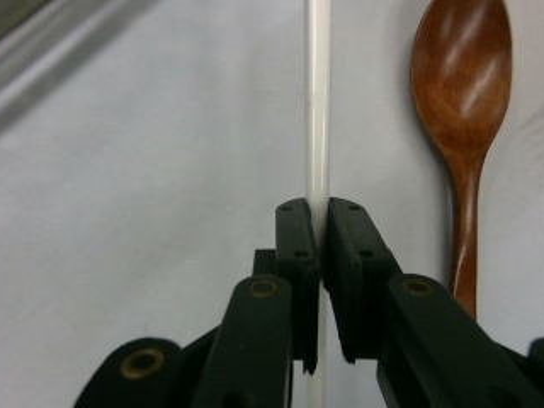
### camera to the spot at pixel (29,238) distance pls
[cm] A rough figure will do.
14 cm.

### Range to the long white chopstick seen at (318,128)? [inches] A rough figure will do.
3 in.

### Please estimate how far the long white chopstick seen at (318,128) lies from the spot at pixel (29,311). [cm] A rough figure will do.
13 cm.

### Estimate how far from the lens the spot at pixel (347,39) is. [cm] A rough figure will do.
15 cm.

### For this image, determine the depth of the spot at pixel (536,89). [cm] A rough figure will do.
15 cm.

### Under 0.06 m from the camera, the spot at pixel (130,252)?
No.

